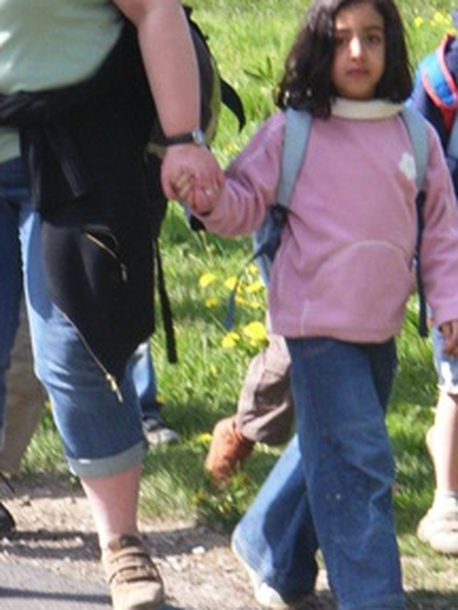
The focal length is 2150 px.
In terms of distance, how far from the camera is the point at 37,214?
5.01 m

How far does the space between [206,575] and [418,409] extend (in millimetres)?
1456

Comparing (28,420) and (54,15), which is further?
(28,420)

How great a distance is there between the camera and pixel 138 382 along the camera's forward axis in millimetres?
6860

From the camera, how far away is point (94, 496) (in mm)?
5260

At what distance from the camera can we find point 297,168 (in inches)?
202

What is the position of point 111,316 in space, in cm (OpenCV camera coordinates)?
(-27, 3, 498)

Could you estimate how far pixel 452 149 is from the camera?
5722 millimetres

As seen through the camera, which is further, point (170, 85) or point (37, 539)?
point (37, 539)

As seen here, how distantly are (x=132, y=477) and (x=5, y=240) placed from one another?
662 mm

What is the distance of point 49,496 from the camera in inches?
250

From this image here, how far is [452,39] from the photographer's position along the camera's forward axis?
5.76m

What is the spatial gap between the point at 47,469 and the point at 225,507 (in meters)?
0.71

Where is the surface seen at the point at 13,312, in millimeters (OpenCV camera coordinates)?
(-526, 18, 5235)

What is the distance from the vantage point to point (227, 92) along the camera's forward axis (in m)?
5.45

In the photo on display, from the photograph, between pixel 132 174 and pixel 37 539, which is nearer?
pixel 132 174

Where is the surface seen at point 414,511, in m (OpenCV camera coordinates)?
(0.52, 0.58, 6.12)

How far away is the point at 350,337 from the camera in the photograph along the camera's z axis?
5.10m

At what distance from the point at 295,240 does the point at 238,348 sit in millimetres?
2406

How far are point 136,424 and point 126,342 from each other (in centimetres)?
30

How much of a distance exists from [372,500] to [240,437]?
45.8 inches
